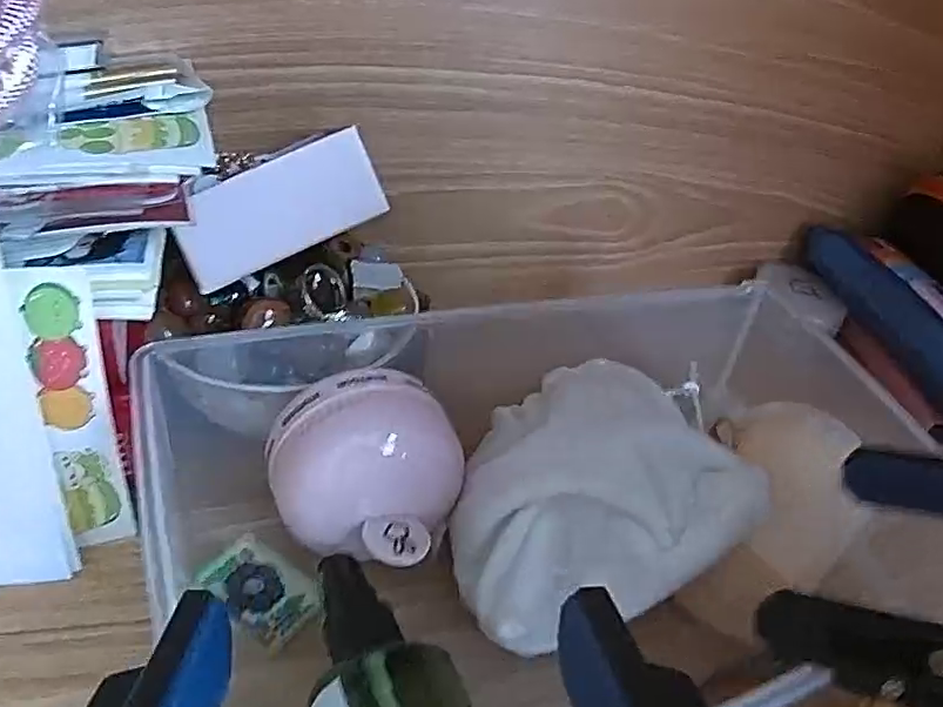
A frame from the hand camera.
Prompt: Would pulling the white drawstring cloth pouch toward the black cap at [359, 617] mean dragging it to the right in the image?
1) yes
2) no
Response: 2

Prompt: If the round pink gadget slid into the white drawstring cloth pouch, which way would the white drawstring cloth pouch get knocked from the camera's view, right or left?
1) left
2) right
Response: 2

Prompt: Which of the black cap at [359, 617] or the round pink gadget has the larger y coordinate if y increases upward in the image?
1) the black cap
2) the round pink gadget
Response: 2

